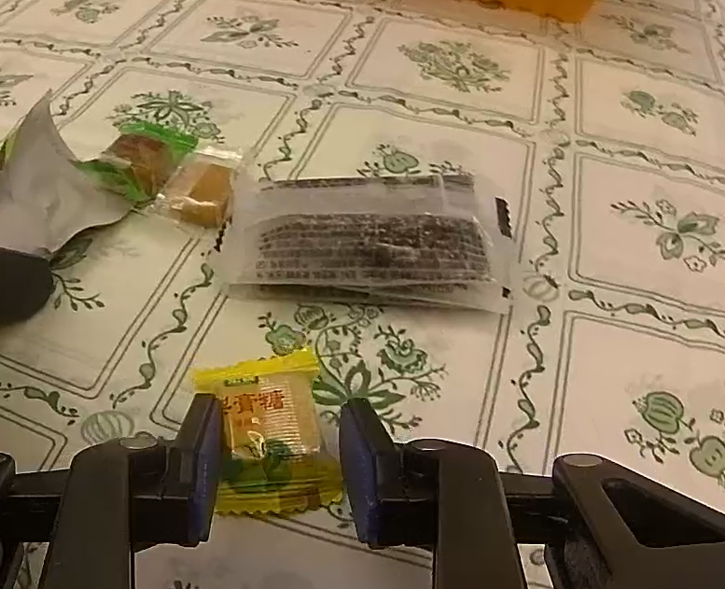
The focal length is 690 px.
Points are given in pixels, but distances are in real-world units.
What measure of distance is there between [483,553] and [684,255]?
19.6 centimetres

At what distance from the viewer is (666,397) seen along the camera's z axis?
19.1cm

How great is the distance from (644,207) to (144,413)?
191 millimetres

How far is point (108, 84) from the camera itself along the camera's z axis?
0.945 ft

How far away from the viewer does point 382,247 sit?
19.8cm

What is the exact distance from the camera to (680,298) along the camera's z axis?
0.718ft

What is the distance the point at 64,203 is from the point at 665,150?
0.24 m

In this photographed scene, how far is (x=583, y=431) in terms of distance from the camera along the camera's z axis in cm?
18.2

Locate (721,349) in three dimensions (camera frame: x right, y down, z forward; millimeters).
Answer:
(116, 19, 204)

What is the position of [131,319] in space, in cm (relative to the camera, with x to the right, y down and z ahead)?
(-6.8, 0.8, 19.9)

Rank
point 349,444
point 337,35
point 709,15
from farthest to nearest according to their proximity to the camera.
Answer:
point 709,15, point 337,35, point 349,444

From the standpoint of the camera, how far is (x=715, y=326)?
21.1 cm

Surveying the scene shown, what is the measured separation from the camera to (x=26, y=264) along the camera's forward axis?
0.587 ft

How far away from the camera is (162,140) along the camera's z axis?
24.4 cm

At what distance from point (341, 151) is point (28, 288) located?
0.423 feet

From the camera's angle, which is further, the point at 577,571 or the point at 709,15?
the point at 709,15

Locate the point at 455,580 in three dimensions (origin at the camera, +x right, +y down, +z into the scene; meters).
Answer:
(0.010, 0.029, 0.067)

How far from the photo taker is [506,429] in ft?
0.60

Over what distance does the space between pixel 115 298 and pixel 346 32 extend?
7.67 inches

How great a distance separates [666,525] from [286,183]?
164 millimetres

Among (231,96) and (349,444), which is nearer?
(349,444)

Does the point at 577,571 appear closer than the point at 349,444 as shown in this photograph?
Yes

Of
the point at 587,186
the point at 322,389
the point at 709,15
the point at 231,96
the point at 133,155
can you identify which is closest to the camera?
the point at 322,389
